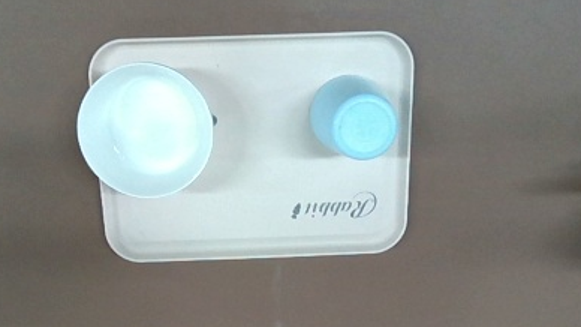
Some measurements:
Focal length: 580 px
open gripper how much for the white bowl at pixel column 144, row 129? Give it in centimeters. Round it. 12cm
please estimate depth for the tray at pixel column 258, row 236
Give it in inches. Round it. 24in
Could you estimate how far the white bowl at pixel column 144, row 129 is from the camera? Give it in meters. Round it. 0.55m
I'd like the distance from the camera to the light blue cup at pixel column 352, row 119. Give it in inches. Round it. 19in
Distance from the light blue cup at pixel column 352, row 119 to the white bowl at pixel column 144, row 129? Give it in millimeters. 196mm
